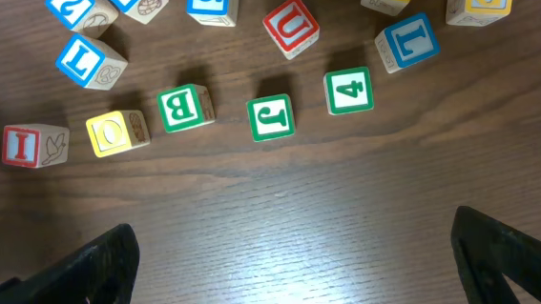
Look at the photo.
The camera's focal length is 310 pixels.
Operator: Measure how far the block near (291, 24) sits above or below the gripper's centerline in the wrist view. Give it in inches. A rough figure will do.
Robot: 2 in up
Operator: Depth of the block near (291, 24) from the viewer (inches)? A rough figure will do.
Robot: 8 in
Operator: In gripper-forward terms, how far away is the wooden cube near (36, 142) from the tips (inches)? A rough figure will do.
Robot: 5 in
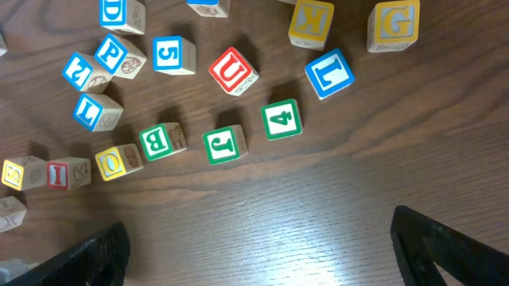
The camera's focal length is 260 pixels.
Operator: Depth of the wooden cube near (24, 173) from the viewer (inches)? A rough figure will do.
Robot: 12 in
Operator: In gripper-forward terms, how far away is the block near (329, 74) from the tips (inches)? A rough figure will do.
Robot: 5 in
